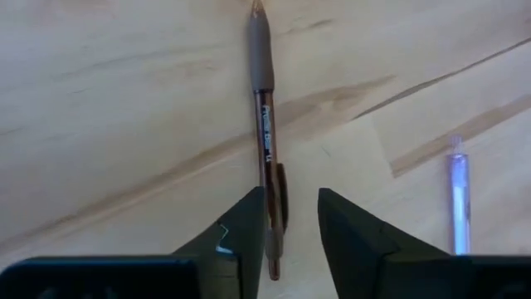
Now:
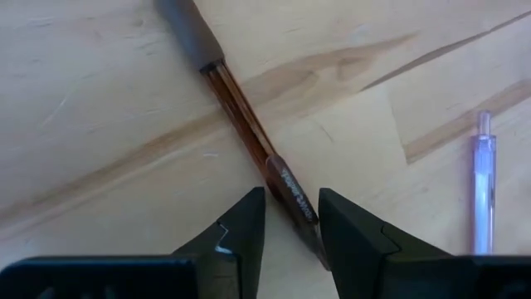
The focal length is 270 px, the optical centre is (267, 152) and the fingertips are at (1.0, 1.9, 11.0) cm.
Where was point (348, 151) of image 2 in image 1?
[344, 166]
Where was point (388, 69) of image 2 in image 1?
[375, 102]
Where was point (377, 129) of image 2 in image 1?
[367, 149]
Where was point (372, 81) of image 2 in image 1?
[362, 112]
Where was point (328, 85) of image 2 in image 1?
[328, 115]
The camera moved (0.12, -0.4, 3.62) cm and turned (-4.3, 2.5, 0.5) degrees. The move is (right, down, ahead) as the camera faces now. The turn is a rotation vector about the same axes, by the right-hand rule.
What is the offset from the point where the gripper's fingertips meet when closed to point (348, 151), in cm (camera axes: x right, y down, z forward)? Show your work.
In image 1: (344, 166)
Lens distortion: small
Without the rotation = (344, 166) rotated by (4.3, -2.5, -0.5) degrees = (331, 145)
Shift in x = 331 − 348 = -17 px
Pixels from centre = 331 − 267 = 64 px
Depth = (focal length × move right − pixels from centre × move ahead) ÷ shift = (270 × 0.12 − 64 × 3.62) ÷ (-17) = (32.4 − 231.68) ÷ (-17) = -199.28 ÷ (-17) = 11.7 cm
Right of the camera = (x − centre x) × depth ÷ focal length = (348 − 267) × 11.7 ÷ 270 = 3.5 cm
Down from the camera = (y − centre y) × depth ÷ focal length = (151 − 152) × 11.7 ÷ 270 = 0.0 cm
Offset = (right, down, depth) − fingertips = (3.5, 0.0, 11.7) − (1.0, 1.9, 11.0) = (2.5, -1.9, 0.7) cm
Between the fingers? maybe
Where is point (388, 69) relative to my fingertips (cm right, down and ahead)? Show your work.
In image 1: (375, 102)
Lens distortion: small
Without the rotation = (375, 102) rotated by (4.3, -2.5, -0.5) degrees = (363, 81)
Shift in x = 363 − 388 = -25 px
Pixels from centre = 363 − 267 = 96 px
Depth = (focal length × move right − pixels from centre × move ahead) ÷ shift = (270 × 0.12 − 96 × 3.62) ÷ (-25) = (32.4 − 347.52) ÷ (-25) = -315.12 ÷ (-25) = 12.6 cm
Right of the camera = (x − centre x) × depth ÷ focal length = (388 − 267) × 12.6 ÷ 270 = 5.6 cm
Down from the camera = (y − centre y) × depth ÷ focal length = (69 − 152) × 12.6 ÷ 270 = -3.9 cm
Offset = (right, down, depth) − fingertips = (5.6, -3.9, 12.6) − (1.0, 1.9, 11.0) = (4.6, -5.8, 1.6) cm
Between the fingers? no
